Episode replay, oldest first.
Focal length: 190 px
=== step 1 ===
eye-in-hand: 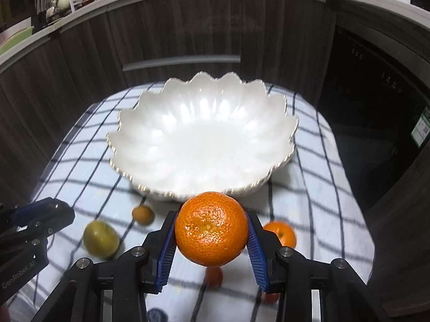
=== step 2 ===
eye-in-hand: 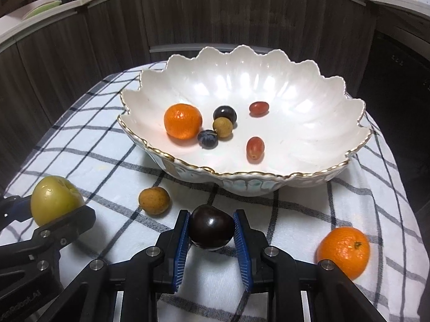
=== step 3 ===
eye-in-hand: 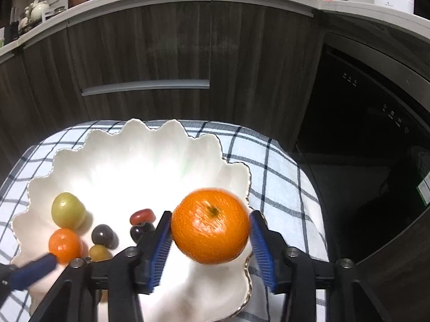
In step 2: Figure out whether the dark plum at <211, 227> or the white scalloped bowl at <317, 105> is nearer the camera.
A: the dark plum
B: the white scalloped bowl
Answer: A
